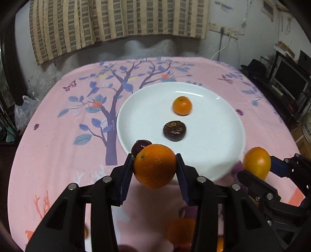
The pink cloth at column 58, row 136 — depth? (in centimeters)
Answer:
21.7 cm.
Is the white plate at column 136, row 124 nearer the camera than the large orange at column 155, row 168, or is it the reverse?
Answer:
The large orange.
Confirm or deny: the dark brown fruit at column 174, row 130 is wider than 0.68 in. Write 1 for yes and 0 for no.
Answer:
1
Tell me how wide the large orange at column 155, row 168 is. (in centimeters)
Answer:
3.9 cm.
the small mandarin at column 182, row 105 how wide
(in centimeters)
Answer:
4.3 cm.
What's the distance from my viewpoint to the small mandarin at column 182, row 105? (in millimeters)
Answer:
240 mm.
